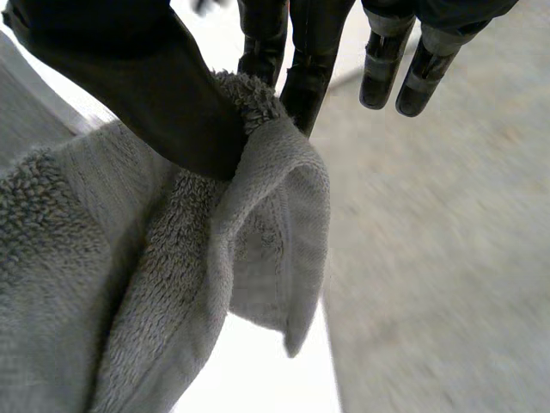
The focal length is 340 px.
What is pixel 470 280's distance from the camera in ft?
1.781

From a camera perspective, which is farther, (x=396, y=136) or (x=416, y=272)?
(x=396, y=136)

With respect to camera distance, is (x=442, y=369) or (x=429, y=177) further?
(x=429, y=177)

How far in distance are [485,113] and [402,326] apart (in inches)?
17.03

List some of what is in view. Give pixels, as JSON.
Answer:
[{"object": "towel", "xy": [172, 283]}]

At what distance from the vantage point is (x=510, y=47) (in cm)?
67.6

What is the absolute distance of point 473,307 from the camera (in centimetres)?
52.5

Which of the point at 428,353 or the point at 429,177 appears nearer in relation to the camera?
the point at 428,353

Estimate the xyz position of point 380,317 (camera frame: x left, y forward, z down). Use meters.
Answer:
(-0.188, 0.588, 0.199)

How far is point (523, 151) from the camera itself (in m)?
0.581

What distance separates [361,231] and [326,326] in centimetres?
19.3

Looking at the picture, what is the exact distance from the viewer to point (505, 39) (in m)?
0.688

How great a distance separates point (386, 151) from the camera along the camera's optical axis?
28.29 inches

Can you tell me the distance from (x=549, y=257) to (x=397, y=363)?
0.281 meters

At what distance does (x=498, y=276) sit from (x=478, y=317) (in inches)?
2.86

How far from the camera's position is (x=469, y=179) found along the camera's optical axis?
0.608m

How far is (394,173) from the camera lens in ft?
2.259

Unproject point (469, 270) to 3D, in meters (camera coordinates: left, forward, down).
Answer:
(-0.323, 0.549, 0.109)
